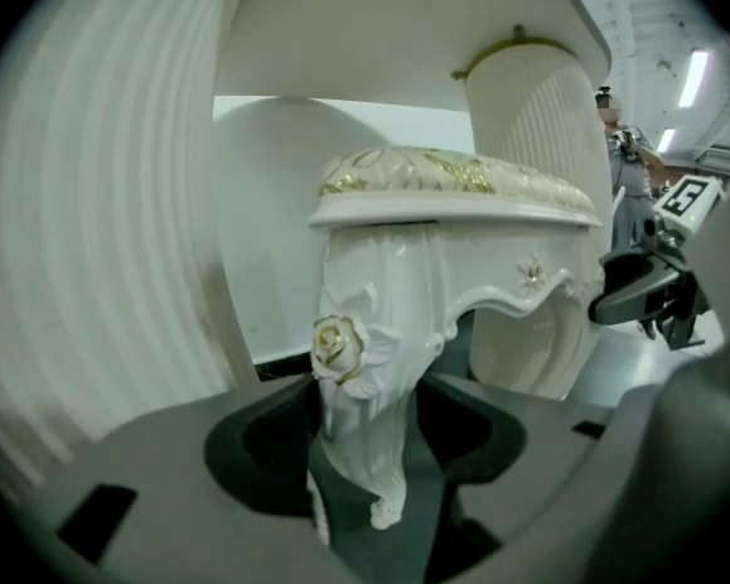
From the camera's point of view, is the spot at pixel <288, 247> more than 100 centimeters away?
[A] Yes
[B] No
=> B
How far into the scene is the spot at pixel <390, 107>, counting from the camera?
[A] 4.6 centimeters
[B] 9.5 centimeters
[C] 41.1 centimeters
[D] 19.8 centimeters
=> C
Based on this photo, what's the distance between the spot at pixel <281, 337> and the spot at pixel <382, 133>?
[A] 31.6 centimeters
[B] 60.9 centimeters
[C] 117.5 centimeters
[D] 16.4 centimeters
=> B
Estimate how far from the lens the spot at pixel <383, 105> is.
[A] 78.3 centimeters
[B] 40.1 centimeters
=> B
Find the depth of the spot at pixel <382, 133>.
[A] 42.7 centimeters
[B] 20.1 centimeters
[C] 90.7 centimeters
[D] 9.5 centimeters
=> A
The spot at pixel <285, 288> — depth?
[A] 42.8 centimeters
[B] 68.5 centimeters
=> A
